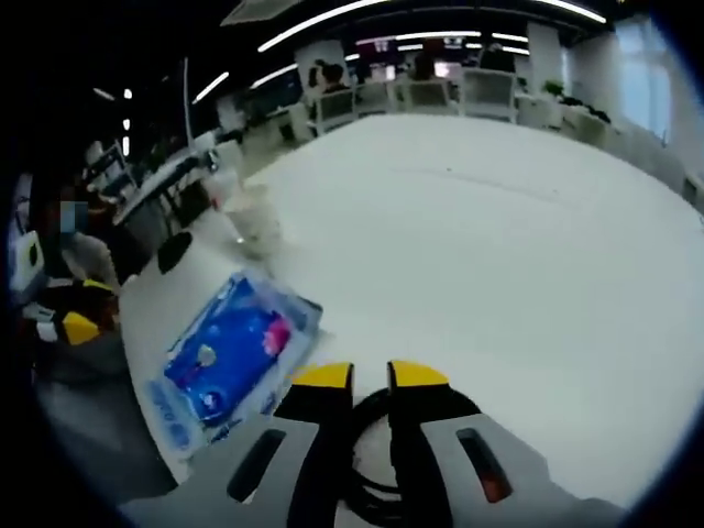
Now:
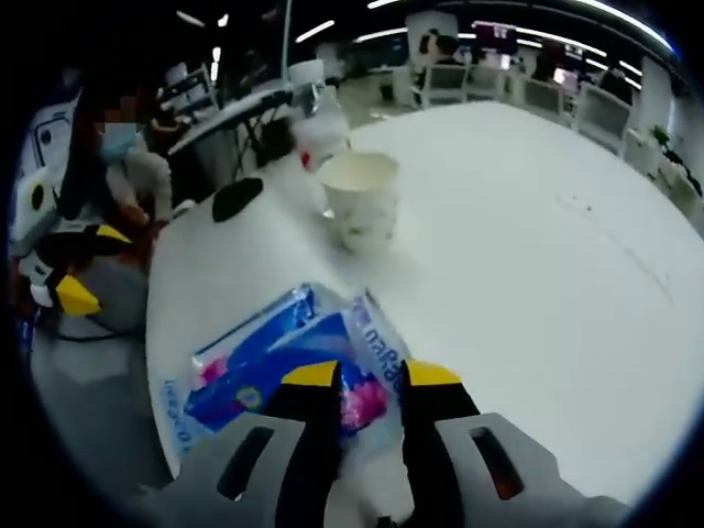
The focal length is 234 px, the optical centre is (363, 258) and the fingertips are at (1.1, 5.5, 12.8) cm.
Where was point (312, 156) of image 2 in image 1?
[219, 199]
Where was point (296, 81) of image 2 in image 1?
[198, 149]
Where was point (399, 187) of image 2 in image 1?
[274, 200]
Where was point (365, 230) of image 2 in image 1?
[260, 235]
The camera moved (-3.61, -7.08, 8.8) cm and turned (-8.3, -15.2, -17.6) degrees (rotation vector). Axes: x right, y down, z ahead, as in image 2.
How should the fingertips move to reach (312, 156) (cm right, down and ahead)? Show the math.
Same point in image 1: (219, 199)
Lens distortion: too large to triangulate
Estimated depth ≈ 20.8 cm
Right of the camera ≈ -4.9 cm
Down from the camera ≈ -9.8 cm
Offset = (right, down, depth) - fingertips = (-4.9, -9.8, 20.8) - (1.1, 5.5, 12.8) = (-6.0, -15.3, 8.0) cm
Between the fingers? no
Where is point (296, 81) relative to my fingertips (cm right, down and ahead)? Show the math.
Same point in image 1: (198, 149)
Lens distortion: too large to triangulate
Estimated depth ≈ 16.4 cm
Right of the camera ≈ -6.2 cm
Down from the camera ≈ -16.2 cm
Offset = (right, down, depth) - fingertips = (-6.2, -16.2, 16.4) - (1.1, 5.5, 12.8) = (-7.3, -21.7, 3.6) cm
Between the fingers? no
